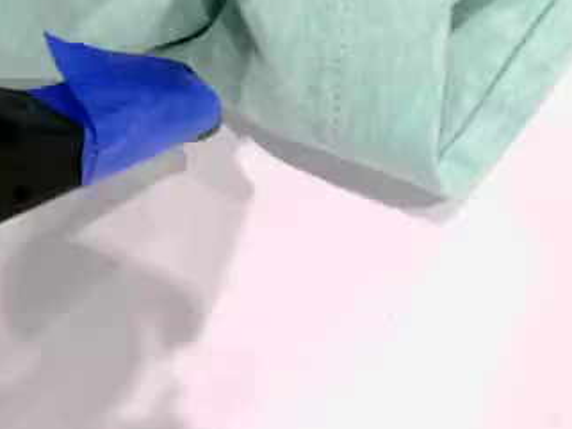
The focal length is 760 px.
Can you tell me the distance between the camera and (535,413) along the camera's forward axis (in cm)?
11.3

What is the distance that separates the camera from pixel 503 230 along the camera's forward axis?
11.6cm

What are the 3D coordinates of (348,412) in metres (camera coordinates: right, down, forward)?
(0.009, 0.032, 0.119)

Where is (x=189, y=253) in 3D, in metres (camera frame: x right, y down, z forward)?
(-0.016, 0.007, 0.129)

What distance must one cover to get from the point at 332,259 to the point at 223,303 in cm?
1.9

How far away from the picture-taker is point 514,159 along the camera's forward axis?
117mm

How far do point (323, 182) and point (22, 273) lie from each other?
5.6cm

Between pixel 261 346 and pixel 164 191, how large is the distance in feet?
0.107

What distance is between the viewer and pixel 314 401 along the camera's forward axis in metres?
0.120

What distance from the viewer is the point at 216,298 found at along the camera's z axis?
127mm

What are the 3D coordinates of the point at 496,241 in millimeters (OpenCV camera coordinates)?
(31, 4, 116)

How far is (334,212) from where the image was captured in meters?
0.123

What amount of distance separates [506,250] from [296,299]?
33mm

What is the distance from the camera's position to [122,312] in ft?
0.429

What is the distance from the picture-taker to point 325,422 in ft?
0.392

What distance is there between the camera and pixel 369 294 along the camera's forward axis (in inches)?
4.73

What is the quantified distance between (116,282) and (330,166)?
42 millimetres

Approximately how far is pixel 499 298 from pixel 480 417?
0.060 feet
